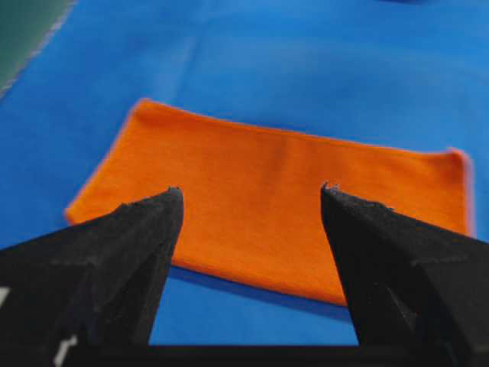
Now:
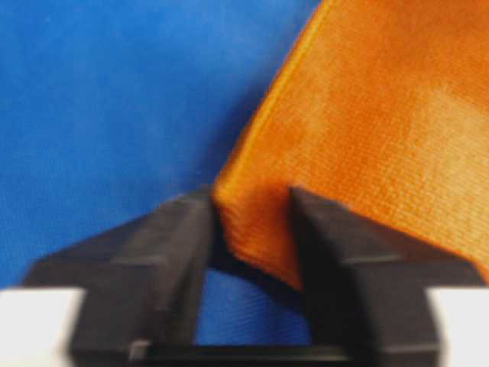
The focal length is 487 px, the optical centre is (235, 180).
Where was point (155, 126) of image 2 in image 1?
[41, 202]
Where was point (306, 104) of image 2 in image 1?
[109, 180]
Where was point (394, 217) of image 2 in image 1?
hidden
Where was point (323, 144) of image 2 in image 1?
[117, 193]
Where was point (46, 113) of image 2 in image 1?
out of view
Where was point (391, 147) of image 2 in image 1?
[147, 189]
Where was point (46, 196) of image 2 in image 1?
out of view
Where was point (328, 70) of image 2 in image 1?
[120, 166]
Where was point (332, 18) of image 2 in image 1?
[121, 145]
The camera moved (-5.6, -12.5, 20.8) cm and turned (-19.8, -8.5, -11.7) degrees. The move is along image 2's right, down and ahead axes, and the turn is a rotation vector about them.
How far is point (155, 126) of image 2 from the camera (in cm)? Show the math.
Same point in image 1: (41, 202)
Lens distortion: small
Corrected for the turn = (41, 202) rotated by (19.8, 8.5, 11.7) degrees = (129, -1)
Disparity in y = -1 - 126 = -127 px
Pixels from centre = -1 - 180 = -181 px
Depth = (focal length * move down - pixels from centre * move ahead) / disparity = (487 * (-12.5) - (-181) * 20.8) / (-127) = (-6087.5 - (-3764.8)) / (-127) = -2322.7 / (-127) = 18.3 cm
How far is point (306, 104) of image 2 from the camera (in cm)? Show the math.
Same point in image 1: (109, 180)
Lens distortion: small
Corrected for the turn = (109, 180) rotated by (19.8, 8.5, 11.7) degrees = (198, -12)
Disparity in y = -12 - 104 = -116 px
Pixels from centre = -12 - 180 = -192 px
Depth = (focal length * move down - pixels from centre * move ahead) / disparity = (487 * (-12.5) - (-192) * 20.8) / (-116) = (-6087.5 - (-3993.6)) / (-116) = -2093.9 / (-116) = 18.1 cm
